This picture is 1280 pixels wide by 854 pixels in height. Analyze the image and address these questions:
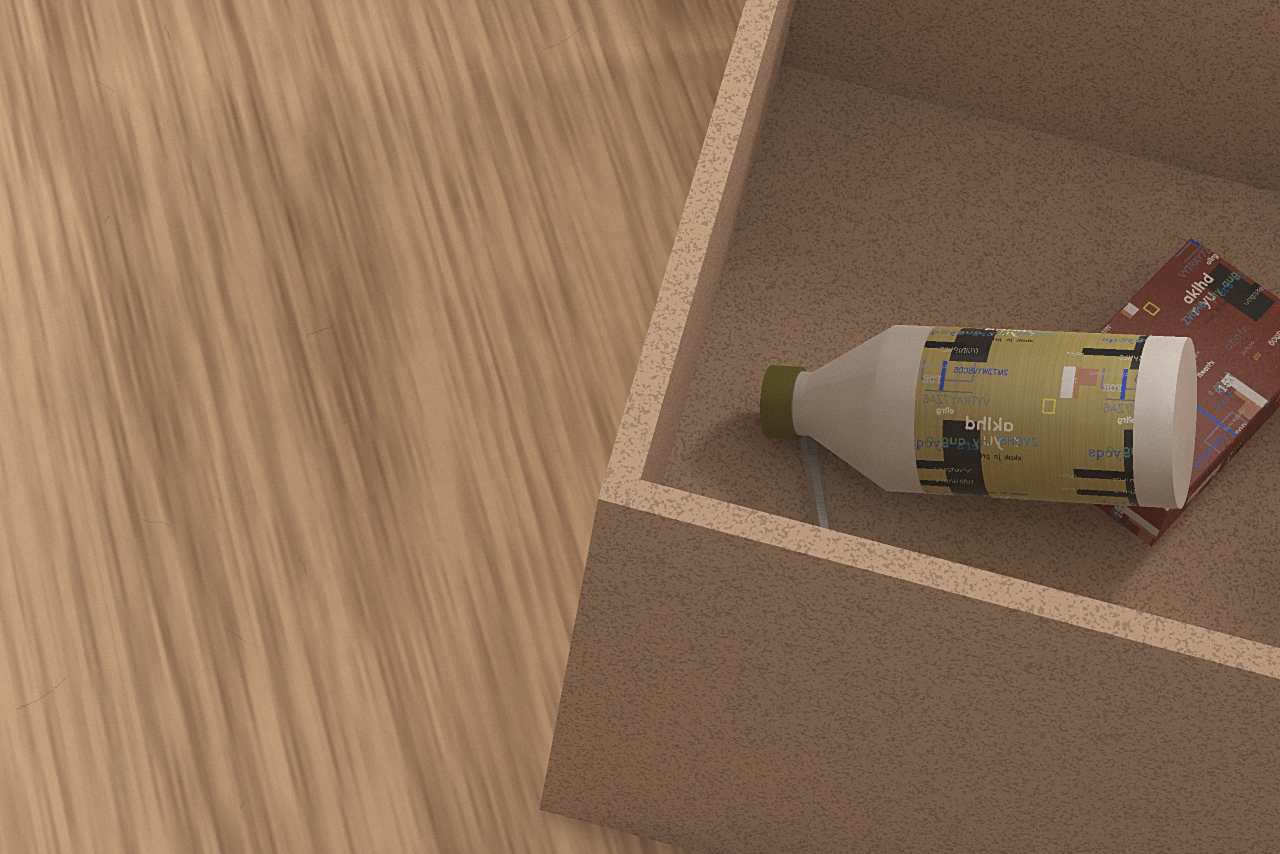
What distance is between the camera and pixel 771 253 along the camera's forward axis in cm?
128.6

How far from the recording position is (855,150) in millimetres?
1323

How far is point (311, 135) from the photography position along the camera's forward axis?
51.08 inches

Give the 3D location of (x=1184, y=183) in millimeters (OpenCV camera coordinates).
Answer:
(243, -109, 1334)

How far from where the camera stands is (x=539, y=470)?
1215 millimetres

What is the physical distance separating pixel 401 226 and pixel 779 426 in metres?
0.19

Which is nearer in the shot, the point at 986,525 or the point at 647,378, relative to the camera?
the point at 647,378

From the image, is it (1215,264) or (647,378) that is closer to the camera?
(647,378)

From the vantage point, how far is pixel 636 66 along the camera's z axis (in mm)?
1340

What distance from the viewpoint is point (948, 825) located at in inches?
41.96

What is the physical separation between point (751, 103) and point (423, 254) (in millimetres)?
236

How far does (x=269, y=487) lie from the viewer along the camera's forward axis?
119.6 cm

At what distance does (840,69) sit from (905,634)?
433 millimetres

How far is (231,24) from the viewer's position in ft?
4.35

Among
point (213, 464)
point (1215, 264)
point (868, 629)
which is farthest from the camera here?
point (1215, 264)

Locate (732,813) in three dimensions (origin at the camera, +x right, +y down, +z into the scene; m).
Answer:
(0.034, 0.142, 1.097)

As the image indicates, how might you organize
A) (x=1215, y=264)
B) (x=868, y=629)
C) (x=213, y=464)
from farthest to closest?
(x=1215, y=264) > (x=213, y=464) > (x=868, y=629)

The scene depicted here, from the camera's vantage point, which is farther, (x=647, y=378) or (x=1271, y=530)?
(x=1271, y=530)

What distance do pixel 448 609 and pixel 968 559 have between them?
212mm

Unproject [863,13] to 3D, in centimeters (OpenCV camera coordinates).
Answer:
(9.8, -18.1, 130.7)

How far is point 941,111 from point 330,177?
0.905 ft

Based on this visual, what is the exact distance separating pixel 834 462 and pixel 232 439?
24.5cm

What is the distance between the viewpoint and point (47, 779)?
1114 mm
